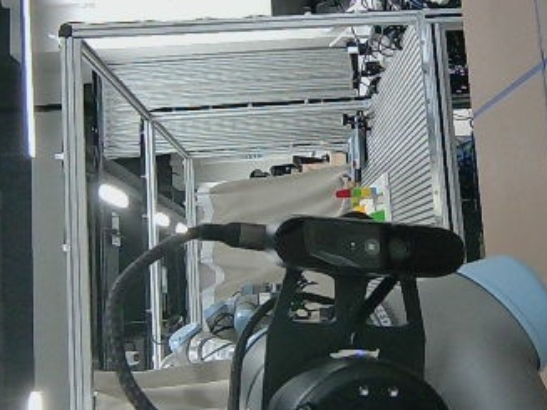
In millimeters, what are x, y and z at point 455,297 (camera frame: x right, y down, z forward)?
(105, 53, 443)

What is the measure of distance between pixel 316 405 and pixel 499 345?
16.2 cm

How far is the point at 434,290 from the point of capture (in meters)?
0.448

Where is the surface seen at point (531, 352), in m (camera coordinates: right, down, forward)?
(0.147, 0.084, 0.437)

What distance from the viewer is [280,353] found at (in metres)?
0.345

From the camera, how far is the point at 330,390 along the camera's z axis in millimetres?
306

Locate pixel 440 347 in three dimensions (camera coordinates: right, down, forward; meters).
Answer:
(0.091, 0.077, 0.420)

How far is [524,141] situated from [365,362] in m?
0.859

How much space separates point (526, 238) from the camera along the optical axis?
1.136 meters

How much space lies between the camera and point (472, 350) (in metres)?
0.419

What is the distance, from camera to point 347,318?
1.133ft

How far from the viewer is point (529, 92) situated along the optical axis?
3.467 feet

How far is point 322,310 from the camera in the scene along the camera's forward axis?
13.98 inches

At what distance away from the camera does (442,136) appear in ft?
6.826
